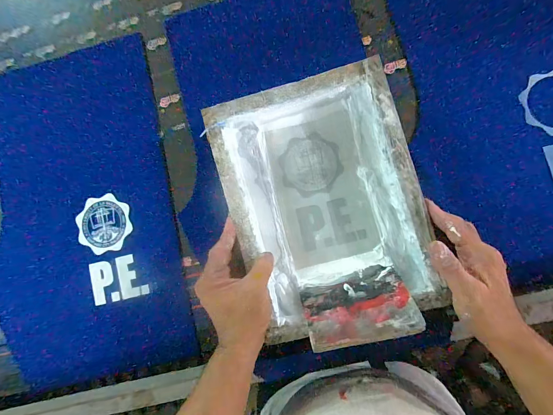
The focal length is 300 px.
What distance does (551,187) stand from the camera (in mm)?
409

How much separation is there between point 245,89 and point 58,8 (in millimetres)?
370

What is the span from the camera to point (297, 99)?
0.399 metres

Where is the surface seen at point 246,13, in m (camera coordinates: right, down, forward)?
(-0.048, -0.316, 0.485)

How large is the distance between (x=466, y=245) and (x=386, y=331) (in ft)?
0.431

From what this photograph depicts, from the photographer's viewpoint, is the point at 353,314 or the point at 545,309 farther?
the point at 545,309

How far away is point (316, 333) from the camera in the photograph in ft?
1.113

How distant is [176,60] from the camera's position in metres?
0.480

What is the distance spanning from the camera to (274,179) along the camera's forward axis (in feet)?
1.410

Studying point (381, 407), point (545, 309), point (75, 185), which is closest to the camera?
point (381, 407)

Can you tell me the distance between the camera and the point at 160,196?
1.535 feet

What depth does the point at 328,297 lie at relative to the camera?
0.371 m

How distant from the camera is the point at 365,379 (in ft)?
1.259

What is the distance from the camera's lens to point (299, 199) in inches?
16.70

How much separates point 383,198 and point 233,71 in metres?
0.311

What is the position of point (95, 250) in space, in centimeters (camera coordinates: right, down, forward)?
(-27.9, 6.6, 46.0)

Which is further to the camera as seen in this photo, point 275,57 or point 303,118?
point 275,57

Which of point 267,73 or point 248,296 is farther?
point 267,73

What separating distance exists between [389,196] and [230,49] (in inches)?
13.46

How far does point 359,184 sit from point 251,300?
0.700ft

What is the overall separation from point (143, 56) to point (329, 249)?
423 millimetres

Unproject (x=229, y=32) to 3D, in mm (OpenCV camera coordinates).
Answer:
(-77, -285, 486)

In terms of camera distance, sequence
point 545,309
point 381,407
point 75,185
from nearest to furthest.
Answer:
point 381,407 < point 545,309 < point 75,185
